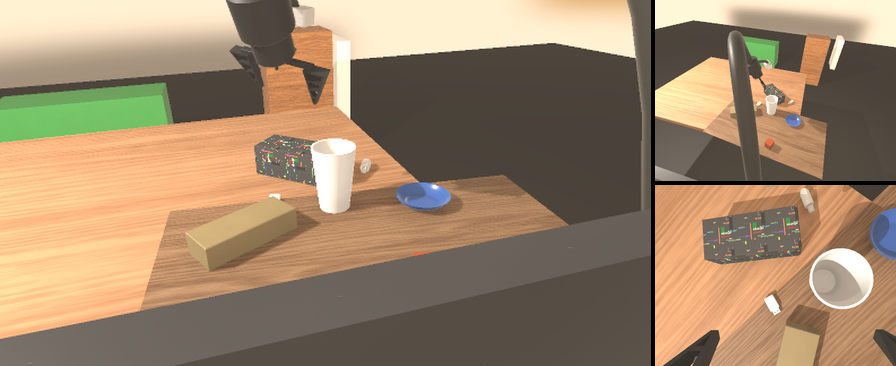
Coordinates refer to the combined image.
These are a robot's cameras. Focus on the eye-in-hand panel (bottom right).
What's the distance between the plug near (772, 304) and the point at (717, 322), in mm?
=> 122mm
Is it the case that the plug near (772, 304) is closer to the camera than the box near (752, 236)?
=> no
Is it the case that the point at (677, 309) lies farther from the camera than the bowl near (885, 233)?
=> yes
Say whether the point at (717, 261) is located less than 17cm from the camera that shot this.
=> no
